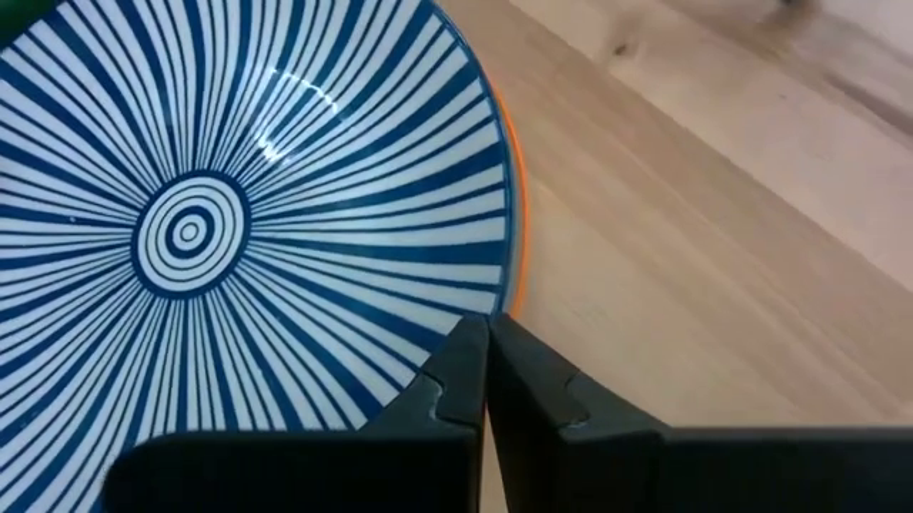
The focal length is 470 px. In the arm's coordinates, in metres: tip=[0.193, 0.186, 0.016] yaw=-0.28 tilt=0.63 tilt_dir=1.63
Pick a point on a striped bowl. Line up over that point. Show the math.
Striped bowl: pixel (357, 200)
Going straight down, the gripper lands at: (511, 337)
Gap right in the picture: about -0.045 m
Gap up in the picture: about 0.039 m
Picture right, in the arm's axes = (cos(yaw), sin(yaw)) = (cos(-0.28), sin(-0.28)) = (0.961, -0.276)
Picture up, in the arm's axes = (-sin(yaw), cos(yaw)) = (0.276, 0.961)
Move = gap right * picture right + gap up * picture up = -0.045 * (0.961, -0.276) + 0.039 * (0.276, 0.961) = (-0.032, 0.050) m
Goal = tip + move = (0.193, 0.186) + (-0.032, 0.050) = (0.161, 0.236) m
Distance to move = sqrt((-0.032)^2 + 0.050^2) = 0.059 m
Already lined up (within 0.02 m)? 0.059 >= 0.02, so no
